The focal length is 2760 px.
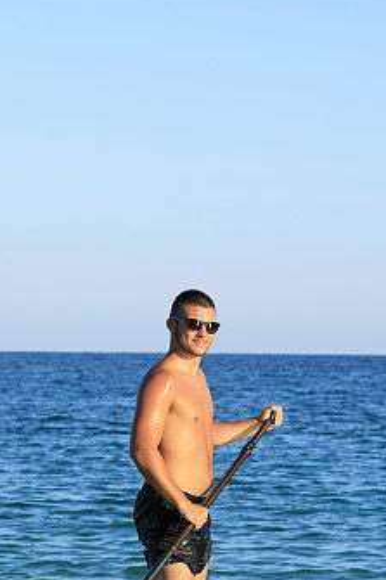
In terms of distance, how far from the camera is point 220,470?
66.6 meters

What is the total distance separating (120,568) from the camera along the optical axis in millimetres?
31692

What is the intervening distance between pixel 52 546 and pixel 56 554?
1.63 m

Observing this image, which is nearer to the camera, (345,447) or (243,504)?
(243,504)

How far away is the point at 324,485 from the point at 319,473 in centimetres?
594

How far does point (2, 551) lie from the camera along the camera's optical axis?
33.5 meters

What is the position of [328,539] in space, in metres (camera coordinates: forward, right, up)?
(37.12, 1.82, -3.36)

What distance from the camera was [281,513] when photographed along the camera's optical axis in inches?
1736

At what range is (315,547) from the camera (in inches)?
1387

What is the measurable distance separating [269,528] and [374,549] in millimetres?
5235

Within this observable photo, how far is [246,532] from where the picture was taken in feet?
128

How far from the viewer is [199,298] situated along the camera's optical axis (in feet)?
49.0

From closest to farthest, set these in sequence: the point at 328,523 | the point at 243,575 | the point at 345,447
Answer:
the point at 243,575 < the point at 328,523 < the point at 345,447

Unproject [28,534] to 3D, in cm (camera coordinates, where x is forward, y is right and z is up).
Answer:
(3736, -223, -330)

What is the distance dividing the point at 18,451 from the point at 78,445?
569 cm

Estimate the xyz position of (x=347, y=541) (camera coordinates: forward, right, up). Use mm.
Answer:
(36711, 2054, -3346)

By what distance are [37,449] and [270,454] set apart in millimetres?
6349

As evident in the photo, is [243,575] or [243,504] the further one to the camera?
[243,504]

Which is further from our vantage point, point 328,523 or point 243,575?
point 328,523

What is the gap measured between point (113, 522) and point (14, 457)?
85.7ft

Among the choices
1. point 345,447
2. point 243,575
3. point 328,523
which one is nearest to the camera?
point 243,575

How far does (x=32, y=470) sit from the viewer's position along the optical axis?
198ft

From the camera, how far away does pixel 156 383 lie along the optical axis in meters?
14.5
